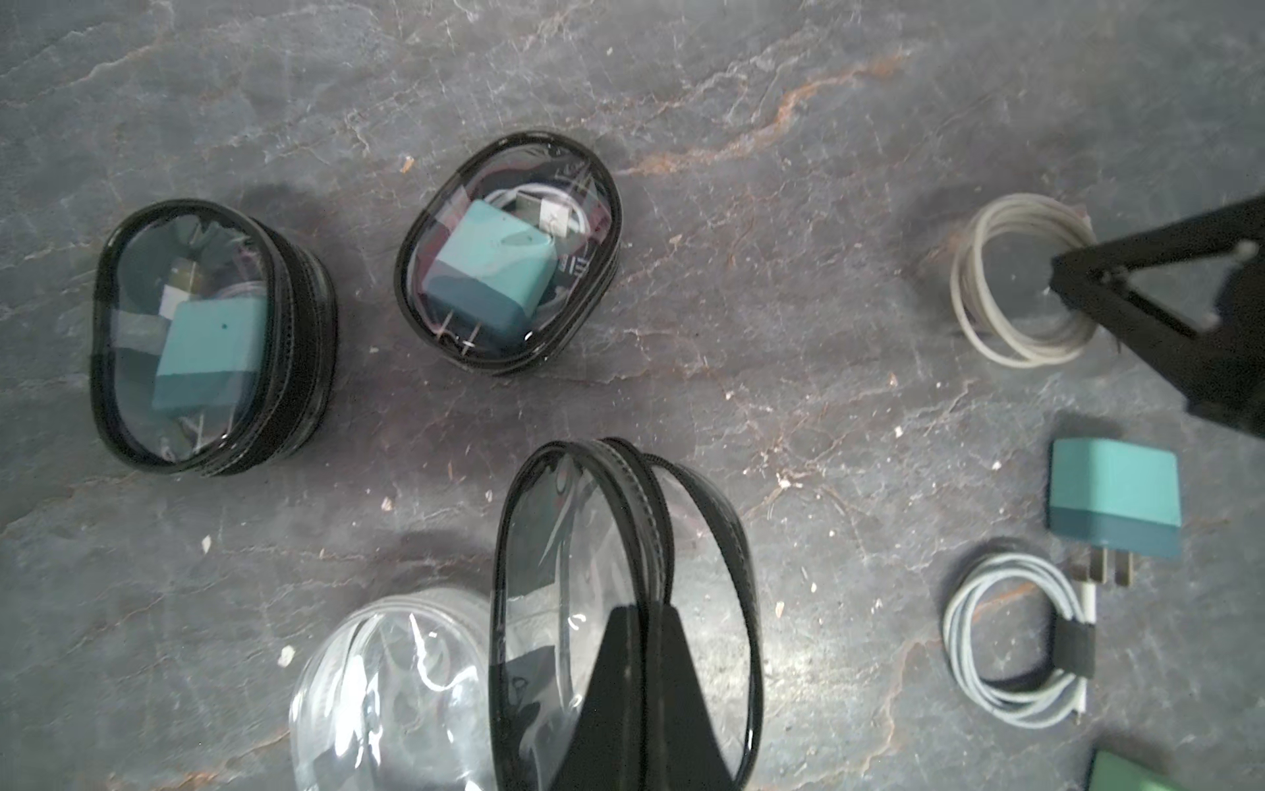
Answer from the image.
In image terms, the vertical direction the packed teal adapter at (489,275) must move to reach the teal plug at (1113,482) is down.
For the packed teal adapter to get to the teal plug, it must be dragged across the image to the right.
